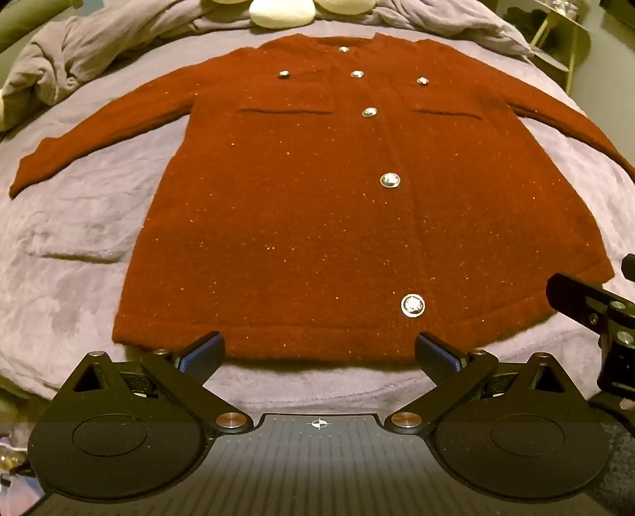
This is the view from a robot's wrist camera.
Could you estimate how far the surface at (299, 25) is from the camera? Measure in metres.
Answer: ~0.549 m
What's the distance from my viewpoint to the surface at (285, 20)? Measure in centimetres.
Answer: ~52.7 cm
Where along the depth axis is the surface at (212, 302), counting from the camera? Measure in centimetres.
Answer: ~20.7 cm
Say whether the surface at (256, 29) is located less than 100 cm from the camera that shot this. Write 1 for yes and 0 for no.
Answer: 1
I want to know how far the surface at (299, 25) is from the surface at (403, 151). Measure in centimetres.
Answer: ~55.6 cm
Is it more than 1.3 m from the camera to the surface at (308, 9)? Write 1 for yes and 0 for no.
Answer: 0
